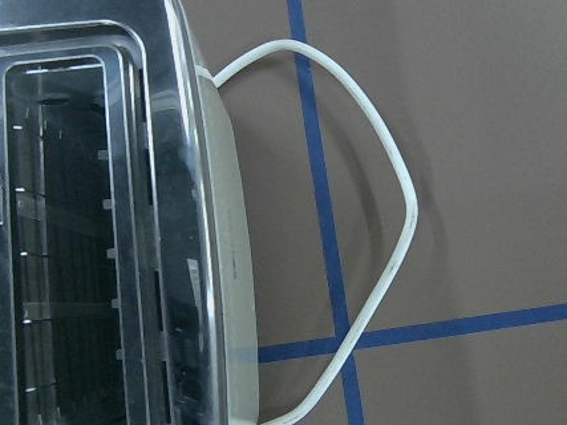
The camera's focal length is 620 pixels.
pixel (x=392, y=302) to pixel (x=424, y=63) straight line (inches):
6.5
pixel (x=392, y=302) range from camera (inches):
15.6
range to pixel (x=424, y=63) (inches):
16.4
pixel (x=193, y=86) depth from viewpoint (inches):
9.0
